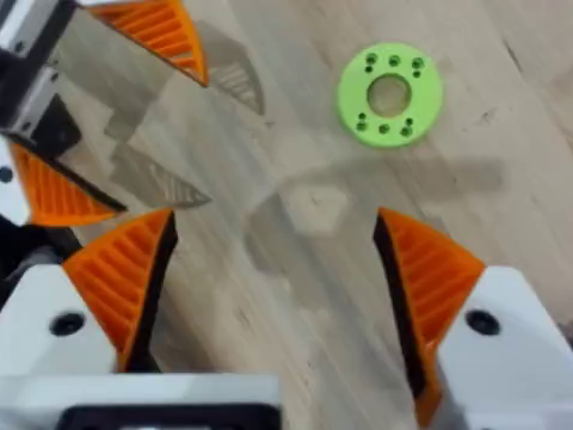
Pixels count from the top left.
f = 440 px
Which is closer to where the photo was taken from, point (425, 374) or point (285, 43)?
A. point (285, 43)
B. point (425, 374)
B. point (425, 374)
Point (572, 103) vs point (272, 327): is the first one farther from the camera?
A. Yes
B. No
B. No
Using depth, how far is point (272, 327) from point (285, 43)?
A. 15.1 centimetres
B. 8.6 centimetres
C. 46.5 centimetres
D. 26.5 centimetres
D. 26.5 centimetres
Find out if point (294, 366) is farther than 34 centimetres from the camera
A. No
B. Yes
B. Yes
What's the z-distance of point (337, 154) from the camera?
A. 39.4 centimetres
B. 62.2 centimetres
C. 15.7 centimetres
D. 24.9 centimetres
A. 39.4 centimetres
I'm wondering how far point (289, 183) is from point (294, 366).
A. 8.9 centimetres
B. 17.7 centimetres
C. 4.4 centimetres
B. 17.7 centimetres
Estimate the real-world distance between point (572, 103) and point (337, 154).
A. 19.0 centimetres
B. 32.2 centimetres
C. 11.2 centimetres
A. 19.0 centimetres
What's the depth of point (289, 183) in this frame?
A. 8.3 centimetres
B. 14.1 centimetres
C. 23.8 centimetres
D. 40.3 centimetres
D. 40.3 centimetres
